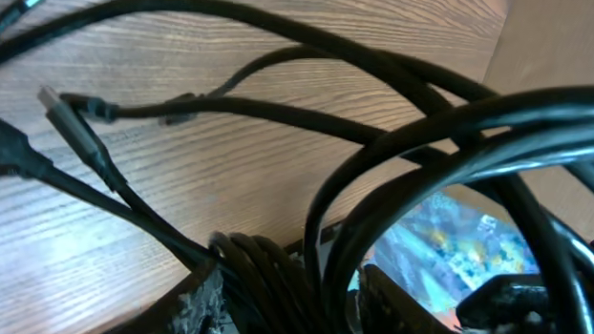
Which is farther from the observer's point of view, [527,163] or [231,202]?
[231,202]

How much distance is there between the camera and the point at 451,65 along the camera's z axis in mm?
533

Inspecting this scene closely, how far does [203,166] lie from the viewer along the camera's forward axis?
0.282 meters

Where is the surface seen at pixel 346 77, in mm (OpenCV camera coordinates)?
(58, -105, 365)

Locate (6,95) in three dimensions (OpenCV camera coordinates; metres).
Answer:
(-0.166, -0.041, 0.174)

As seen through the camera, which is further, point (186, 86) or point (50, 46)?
point (186, 86)

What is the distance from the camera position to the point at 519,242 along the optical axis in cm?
69.4

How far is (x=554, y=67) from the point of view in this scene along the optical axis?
57.5 centimetres

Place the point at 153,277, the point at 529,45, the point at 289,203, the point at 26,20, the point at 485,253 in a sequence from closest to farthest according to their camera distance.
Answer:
the point at 26,20, the point at 153,277, the point at 289,203, the point at 529,45, the point at 485,253

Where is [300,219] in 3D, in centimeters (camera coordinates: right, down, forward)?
(0.4, 7.1, 41.4)

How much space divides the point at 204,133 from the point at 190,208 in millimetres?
74

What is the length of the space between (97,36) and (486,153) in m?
0.222

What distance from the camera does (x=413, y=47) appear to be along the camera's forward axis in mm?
433

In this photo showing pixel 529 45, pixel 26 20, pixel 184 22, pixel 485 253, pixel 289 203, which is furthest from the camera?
pixel 485 253

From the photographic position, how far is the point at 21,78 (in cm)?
17.6

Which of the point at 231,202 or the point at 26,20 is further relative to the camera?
the point at 231,202

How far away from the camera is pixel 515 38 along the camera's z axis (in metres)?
0.611

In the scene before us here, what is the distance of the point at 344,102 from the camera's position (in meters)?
0.380

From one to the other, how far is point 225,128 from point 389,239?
799mm

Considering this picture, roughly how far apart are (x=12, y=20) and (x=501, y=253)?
35.23 inches

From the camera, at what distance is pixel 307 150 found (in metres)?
0.368

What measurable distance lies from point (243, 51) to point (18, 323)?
0.272m

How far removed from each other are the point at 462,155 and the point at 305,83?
27.0 centimetres
